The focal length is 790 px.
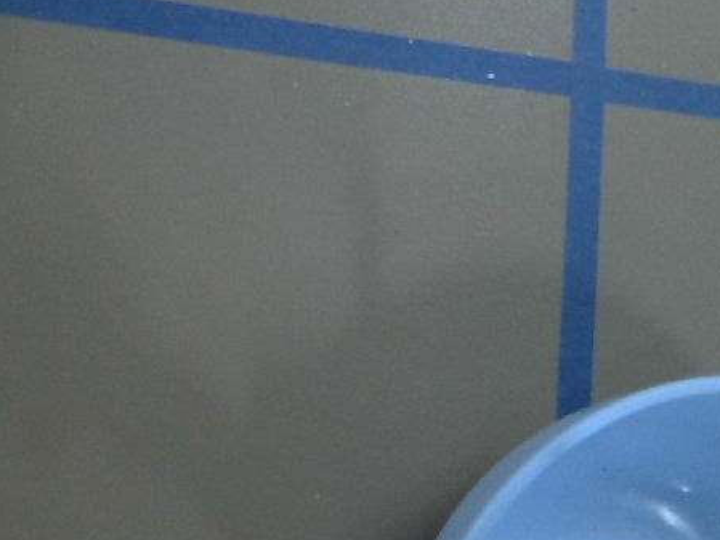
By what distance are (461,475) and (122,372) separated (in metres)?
0.089

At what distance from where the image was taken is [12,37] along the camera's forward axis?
202 mm

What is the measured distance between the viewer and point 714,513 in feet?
0.637

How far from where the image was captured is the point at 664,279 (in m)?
0.215

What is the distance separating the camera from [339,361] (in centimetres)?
20.3

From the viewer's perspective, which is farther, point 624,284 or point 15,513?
point 624,284

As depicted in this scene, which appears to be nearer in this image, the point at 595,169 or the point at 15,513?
the point at 15,513

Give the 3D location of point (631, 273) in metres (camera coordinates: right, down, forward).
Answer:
(0.076, 0.001, 0.214)

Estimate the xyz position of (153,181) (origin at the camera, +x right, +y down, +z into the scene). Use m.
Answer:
(-0.052, -0.022, 0.202)

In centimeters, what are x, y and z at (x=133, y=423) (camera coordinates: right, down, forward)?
(-5.5, 3.8, 19.6)

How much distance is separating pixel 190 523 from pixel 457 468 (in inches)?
2.68

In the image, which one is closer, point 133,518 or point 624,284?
point 133,518

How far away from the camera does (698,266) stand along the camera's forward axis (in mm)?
217

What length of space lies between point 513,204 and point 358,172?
0.142ft

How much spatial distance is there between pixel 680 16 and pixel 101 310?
0.592 feet

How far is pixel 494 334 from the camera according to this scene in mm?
208

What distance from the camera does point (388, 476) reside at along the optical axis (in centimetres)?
20.1

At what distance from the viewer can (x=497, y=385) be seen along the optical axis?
207 millimetres

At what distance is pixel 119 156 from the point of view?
0.664ft

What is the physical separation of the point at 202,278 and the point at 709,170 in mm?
145

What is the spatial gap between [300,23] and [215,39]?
23 millimetres
